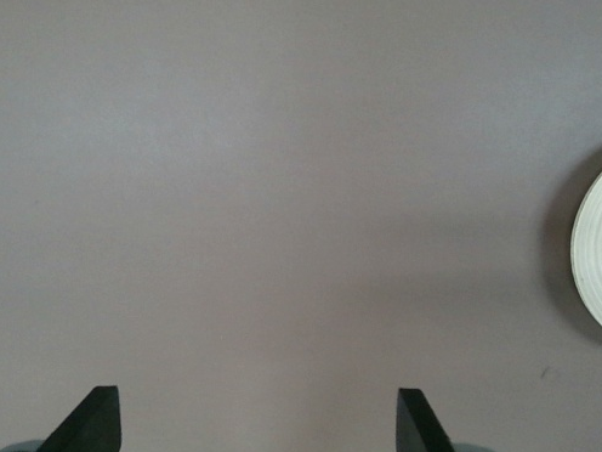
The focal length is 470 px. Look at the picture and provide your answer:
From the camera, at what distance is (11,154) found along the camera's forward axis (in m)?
0.642

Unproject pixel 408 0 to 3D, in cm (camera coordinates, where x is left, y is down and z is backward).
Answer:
(-13.7, -28.7, -60.8)

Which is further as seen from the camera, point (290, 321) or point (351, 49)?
point (290, 321)

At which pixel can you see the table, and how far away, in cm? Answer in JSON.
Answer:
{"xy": [260, 428], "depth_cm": 68.7}

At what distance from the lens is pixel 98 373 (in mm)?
681

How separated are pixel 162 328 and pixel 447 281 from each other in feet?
1.344

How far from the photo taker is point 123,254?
657mm

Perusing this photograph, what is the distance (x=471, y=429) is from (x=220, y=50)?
0.638 m

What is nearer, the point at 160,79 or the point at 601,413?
the point at 160,79

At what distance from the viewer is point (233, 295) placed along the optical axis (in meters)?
0.662

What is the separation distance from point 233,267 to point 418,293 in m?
0.260

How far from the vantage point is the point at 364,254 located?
25.63 inches

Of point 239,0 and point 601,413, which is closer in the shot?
point 239,0

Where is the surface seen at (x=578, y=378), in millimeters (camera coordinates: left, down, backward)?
(-394, 217, -669)

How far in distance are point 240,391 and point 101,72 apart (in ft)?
1.596

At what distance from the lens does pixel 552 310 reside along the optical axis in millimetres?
658

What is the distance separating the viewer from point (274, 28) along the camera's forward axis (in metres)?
0.615

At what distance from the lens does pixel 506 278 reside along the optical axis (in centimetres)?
65.3
